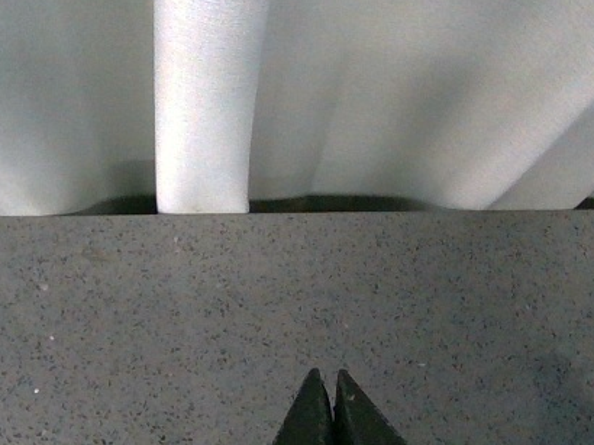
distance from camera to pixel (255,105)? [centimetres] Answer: Roughly 26.3 centimetres from the viewpoint.
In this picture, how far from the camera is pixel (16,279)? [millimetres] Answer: Approximately 314 millimetres.
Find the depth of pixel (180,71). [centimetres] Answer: 23.2 centimetres or so.
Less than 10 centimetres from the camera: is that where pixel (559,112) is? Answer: no
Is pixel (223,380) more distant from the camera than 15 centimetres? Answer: yes
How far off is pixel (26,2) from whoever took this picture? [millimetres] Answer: 230 millimetres from the camera.
